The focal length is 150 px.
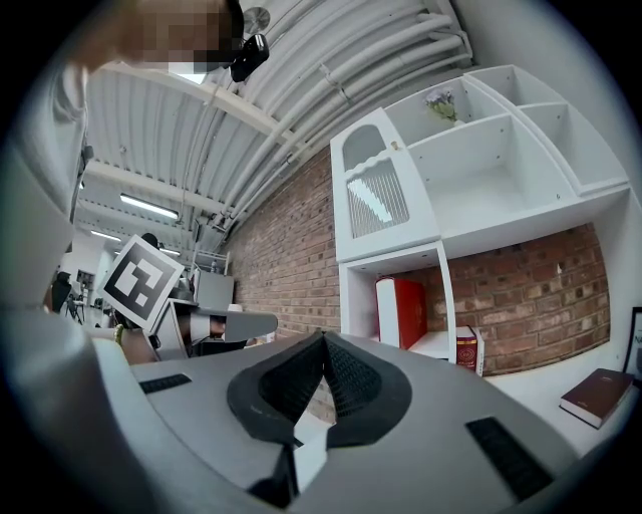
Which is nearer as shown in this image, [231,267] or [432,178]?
[432,178]

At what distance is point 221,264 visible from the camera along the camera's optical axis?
2.571 metres

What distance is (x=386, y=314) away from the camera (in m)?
0.308

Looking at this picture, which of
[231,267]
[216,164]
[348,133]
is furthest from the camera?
[231,267]

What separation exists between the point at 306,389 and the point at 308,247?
104.7 centimetres

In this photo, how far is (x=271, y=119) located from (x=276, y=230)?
4.005ft

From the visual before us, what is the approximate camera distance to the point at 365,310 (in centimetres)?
49.3

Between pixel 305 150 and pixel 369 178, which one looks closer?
pixel 369 178

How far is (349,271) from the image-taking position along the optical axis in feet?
1.525

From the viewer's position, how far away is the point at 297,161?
1.473 m

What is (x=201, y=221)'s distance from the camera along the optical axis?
2.721 m

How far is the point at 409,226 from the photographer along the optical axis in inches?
13.37

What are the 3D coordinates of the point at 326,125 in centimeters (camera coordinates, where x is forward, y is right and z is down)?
(113.5, 2.5, -120.1)

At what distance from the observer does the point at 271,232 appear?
1.619 metres

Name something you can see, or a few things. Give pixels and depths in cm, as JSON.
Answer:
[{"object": "red book", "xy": [401, 313], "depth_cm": 30.3}]

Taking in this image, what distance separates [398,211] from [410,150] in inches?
9.46

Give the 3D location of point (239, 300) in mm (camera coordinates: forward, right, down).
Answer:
(1907, -1179, 616)

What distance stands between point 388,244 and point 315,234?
764 millimetres
